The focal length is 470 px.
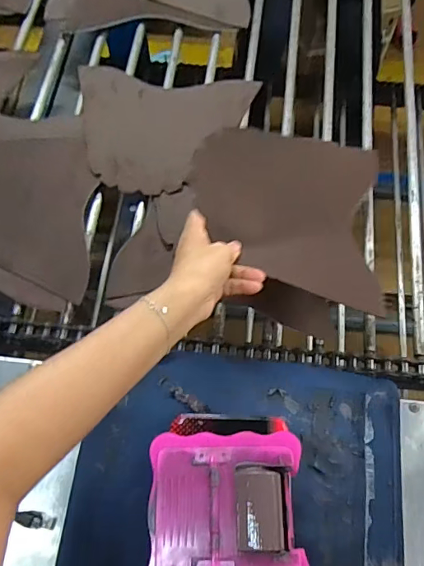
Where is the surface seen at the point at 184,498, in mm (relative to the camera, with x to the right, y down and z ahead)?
(-19, 148, 299)

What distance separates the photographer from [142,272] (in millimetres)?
563

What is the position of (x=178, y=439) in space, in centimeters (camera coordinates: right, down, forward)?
(-2.4, 11.3, 32.0)

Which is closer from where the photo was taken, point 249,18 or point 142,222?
point 142,222

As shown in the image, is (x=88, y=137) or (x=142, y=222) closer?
(x=142, y=222)

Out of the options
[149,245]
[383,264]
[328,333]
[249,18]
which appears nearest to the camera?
[328,333]

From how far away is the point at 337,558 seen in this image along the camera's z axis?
38.2cm

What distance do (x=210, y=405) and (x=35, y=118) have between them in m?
0.48

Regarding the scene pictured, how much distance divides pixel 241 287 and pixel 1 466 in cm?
27.4

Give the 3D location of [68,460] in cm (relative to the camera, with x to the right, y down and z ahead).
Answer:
(-14.1, 17.6, 44.1)

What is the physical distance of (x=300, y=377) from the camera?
1.586 ft

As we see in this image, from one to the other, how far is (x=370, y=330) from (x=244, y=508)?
296 mm

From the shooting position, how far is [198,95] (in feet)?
2.31

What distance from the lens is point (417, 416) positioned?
45.6 centimetres

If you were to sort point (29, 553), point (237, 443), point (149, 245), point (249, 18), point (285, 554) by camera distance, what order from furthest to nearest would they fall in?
point (249, 18)
point (149, 245)
point (29, 553)
point (237, 443)
point (285, 554)

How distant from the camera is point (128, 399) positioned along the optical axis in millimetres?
458

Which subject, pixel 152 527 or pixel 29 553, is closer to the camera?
pixel 152 527

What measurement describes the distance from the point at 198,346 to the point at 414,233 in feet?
1.00

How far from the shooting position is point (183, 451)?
313 mm

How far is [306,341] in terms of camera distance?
520 millimetres

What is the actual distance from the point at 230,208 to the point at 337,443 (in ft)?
0.89

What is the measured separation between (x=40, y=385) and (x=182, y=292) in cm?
13.9

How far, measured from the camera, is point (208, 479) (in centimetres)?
30.5
